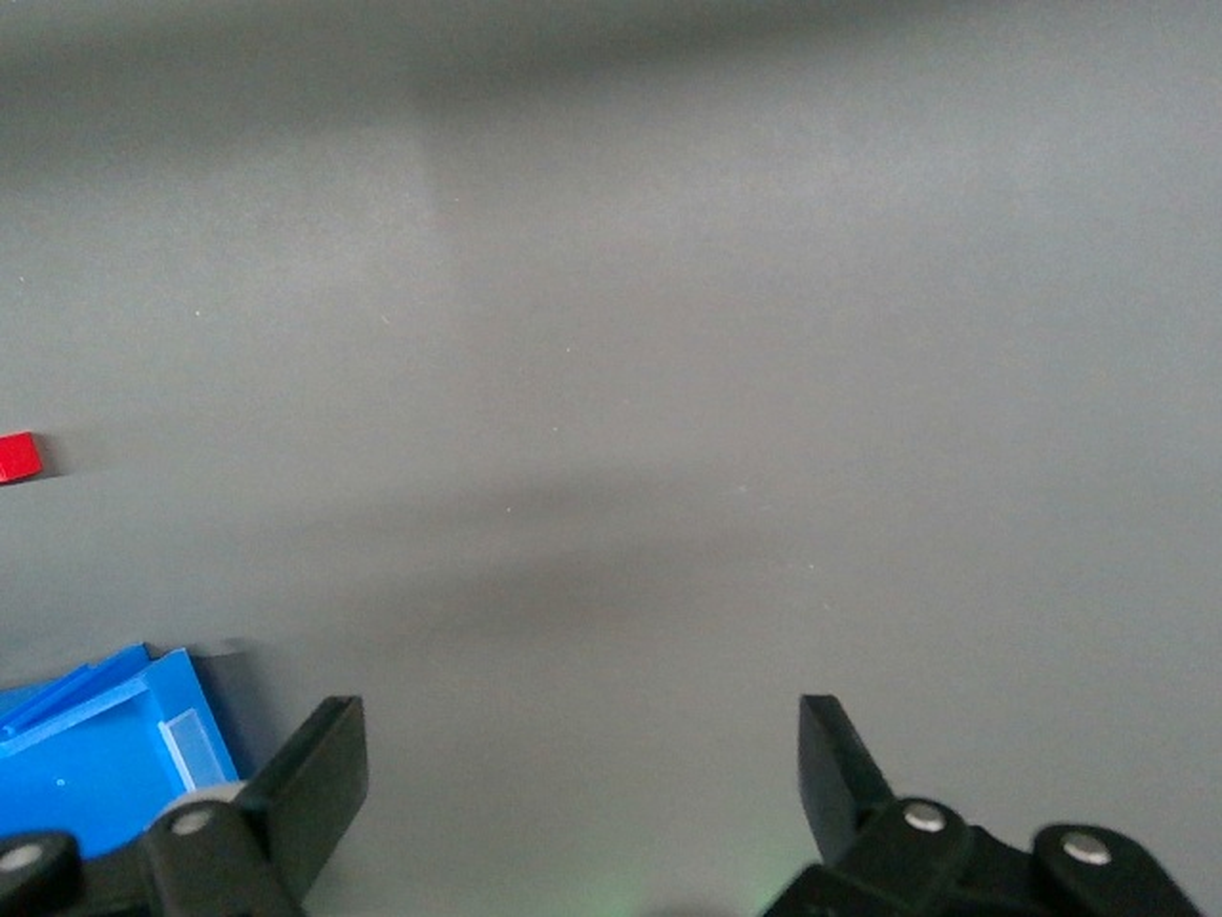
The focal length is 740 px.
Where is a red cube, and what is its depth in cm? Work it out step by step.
Pixel: (16, 457)
Edge pixels: (21, 432), (21, 480)
Apparent size = 480 − 432 = 48 px
Actual size ≈ 4.1 cm
Distance from the camera = focal length × actual size / apparent size = 740 × 4.1 / 48 = 63.2 cm
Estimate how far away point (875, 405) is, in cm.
56.3
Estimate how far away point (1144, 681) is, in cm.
60.3
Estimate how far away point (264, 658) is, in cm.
66.7
